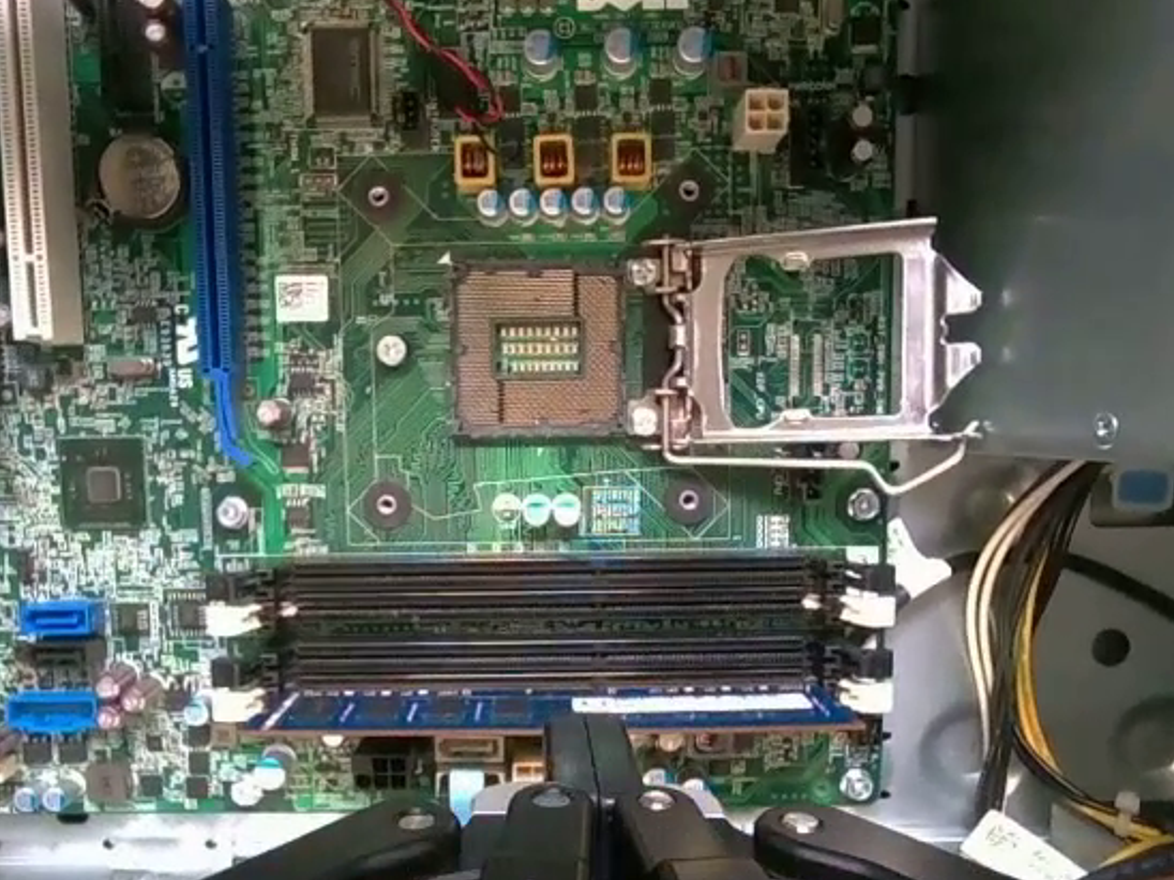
Operator: The green motherboard located at (444, 332) doesn't move. Which way, right or left, does the small white connector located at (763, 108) need to travel in the image to reach it?
Robot: Left
Operator: On screen, is the small white connector positioned down or up compared with the green motherboard located at (444, 332)?
Robot: Up
Operator: Please say whether the small white connector is too wide for gripper fingers that open to 27 mm. (yes/no)
Robot: No
